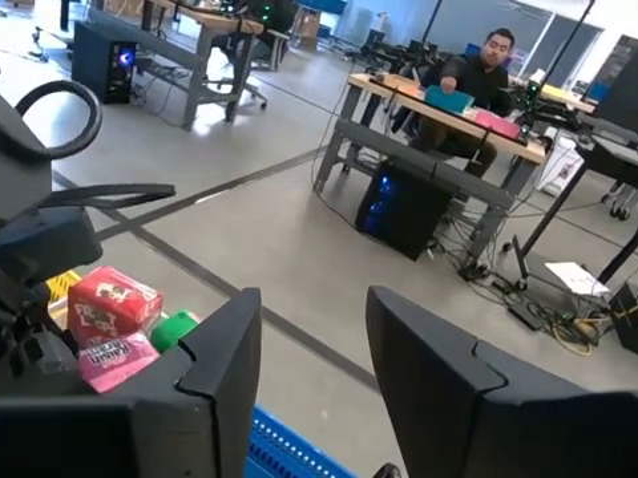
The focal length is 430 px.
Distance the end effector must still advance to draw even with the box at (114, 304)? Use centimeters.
About 23.1 cm.
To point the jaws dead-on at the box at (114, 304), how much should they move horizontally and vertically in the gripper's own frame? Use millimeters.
Move 155 mm left and 131 mm down.
